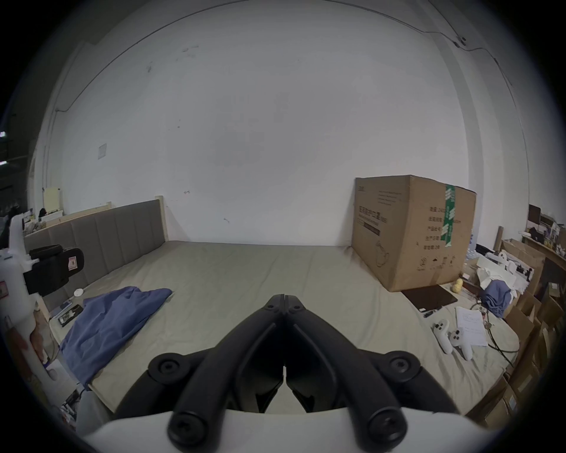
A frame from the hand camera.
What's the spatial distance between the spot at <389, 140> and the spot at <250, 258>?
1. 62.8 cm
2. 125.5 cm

2

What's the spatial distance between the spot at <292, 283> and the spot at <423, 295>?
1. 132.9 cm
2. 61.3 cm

2

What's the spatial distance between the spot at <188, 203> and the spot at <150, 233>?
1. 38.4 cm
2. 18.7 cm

1

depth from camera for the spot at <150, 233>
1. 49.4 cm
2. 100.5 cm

2

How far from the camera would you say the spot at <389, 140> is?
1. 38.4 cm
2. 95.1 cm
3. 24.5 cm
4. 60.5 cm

2

